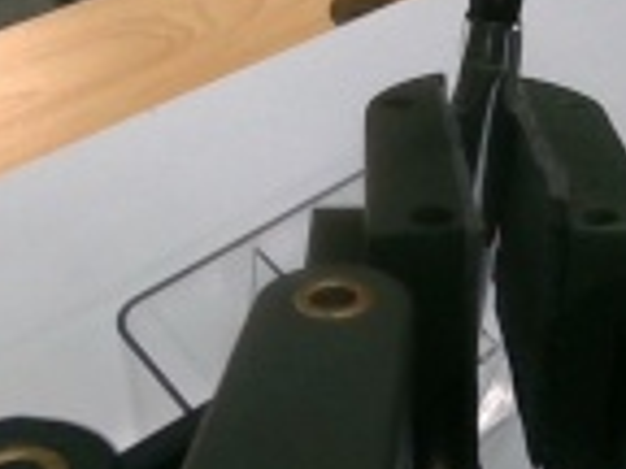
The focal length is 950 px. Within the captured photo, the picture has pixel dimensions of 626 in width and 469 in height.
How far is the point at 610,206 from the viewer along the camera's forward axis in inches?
3.47

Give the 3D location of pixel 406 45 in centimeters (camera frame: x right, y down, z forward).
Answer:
(4.7, -9.3, 46.2)

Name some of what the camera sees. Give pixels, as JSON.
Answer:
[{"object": "clear box", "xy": [210, 310]}]

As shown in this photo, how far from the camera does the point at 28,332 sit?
344mm

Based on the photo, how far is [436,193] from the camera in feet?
0.307

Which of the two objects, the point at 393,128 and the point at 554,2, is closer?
the point at 393,128

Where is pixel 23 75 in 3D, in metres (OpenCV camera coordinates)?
(-0.131, -0.073, 0.451)

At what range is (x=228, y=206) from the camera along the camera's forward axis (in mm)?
388

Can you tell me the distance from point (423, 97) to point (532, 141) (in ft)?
0.059

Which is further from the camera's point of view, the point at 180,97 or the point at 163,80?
the point at 163,80

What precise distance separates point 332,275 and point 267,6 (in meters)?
0.437

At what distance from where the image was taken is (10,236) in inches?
14.55

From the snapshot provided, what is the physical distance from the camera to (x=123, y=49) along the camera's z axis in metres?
0.469

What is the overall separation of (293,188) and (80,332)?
0.343 feet

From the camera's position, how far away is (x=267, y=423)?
66mm

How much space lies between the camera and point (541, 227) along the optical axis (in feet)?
0.306

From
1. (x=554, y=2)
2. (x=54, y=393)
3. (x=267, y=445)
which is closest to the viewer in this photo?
(x=267, y=445)
